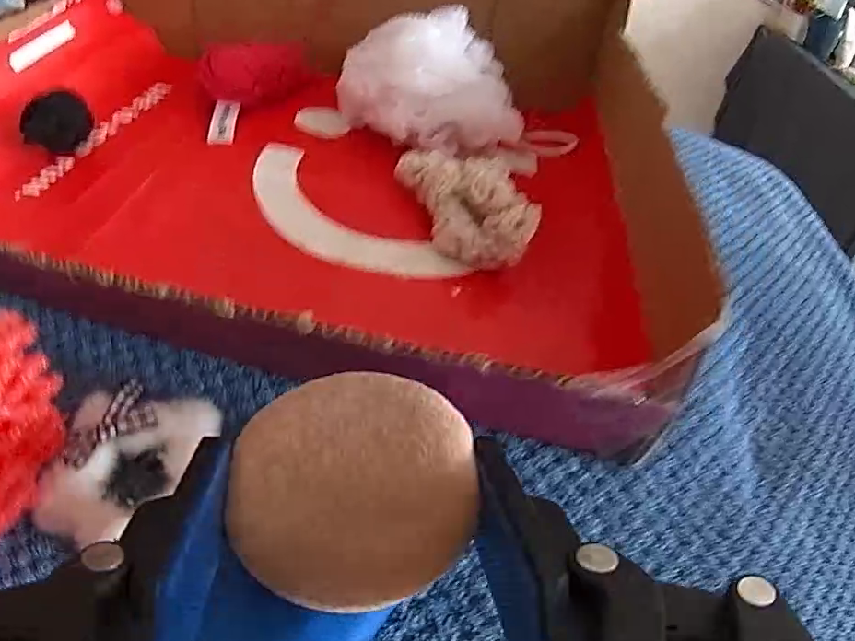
- Tell me if the brown round sponge located at (353, 481) would slide into a 10 cm opening without touching the sides. Answer in JSON.
- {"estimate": true}
